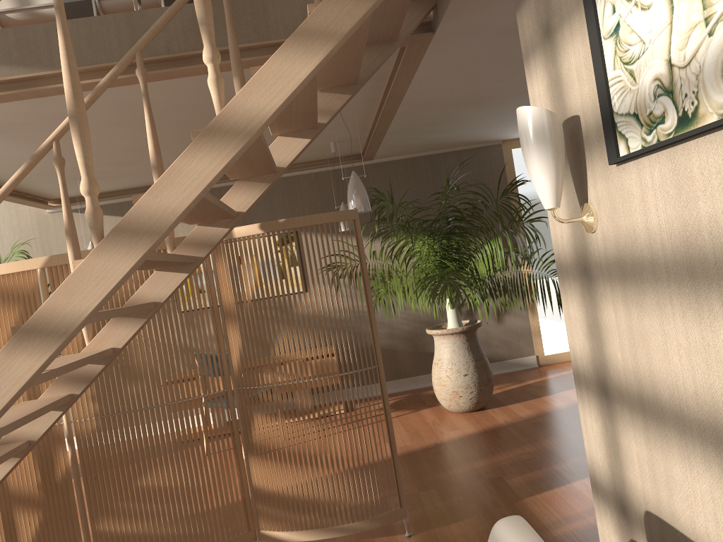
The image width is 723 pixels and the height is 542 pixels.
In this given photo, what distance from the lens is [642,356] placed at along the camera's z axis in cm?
150

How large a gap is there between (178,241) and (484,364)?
3.01 meters

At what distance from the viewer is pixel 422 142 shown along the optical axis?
587 cm

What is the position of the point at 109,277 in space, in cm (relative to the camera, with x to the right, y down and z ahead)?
(-75, 2, 185)

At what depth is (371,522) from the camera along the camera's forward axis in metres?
3.01

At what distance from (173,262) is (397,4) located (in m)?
1.33

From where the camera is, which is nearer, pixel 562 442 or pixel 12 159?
pixel 562 442

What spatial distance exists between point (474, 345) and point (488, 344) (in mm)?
1439

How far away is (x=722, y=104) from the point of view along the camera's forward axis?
105cm

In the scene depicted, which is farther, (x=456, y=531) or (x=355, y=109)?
(x=355, y=109)

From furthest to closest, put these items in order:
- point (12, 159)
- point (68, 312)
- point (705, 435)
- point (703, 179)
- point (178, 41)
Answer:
point (12, 159) → point (178, 41) → point (68, 312) → point (705, 435) → point (703, 179)

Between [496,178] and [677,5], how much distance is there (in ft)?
18.1

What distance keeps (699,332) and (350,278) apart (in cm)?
430

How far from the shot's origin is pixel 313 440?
9.84ft

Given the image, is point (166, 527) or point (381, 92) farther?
point (381, 92)

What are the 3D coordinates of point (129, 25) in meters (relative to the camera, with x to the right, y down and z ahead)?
(-1.08, -1.14, 2.90)

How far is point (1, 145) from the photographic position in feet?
13.0

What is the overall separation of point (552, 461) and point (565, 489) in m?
0.44

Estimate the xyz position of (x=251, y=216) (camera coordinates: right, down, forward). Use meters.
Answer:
(-1.13, -0.56, 6.39)

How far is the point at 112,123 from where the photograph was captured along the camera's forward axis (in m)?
3.87

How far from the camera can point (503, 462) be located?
3917mm

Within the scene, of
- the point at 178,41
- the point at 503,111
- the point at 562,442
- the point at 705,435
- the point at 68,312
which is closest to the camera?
the point at 705,435

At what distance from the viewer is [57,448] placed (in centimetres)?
292
